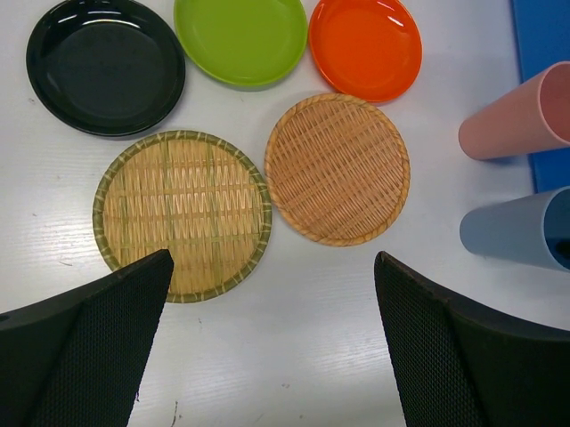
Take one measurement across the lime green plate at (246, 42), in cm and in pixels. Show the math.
Physical span ≈ 14.1 cm
Opposite edges: (181, 43), (305, 43)
Apparent span = 305 - 181 = 124 px
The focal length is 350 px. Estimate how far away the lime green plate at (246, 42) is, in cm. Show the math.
Depth = focal length * physical span / apparent span = 350 * 14.1 / 124 = 39.8 cm
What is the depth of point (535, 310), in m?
0.475
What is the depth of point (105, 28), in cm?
36.3
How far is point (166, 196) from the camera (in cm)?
36.6
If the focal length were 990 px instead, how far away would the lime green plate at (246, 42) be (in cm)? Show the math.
Depth = focal length * physical span / apparent span = 990 * 14.1 / 124 = 112.6 cm
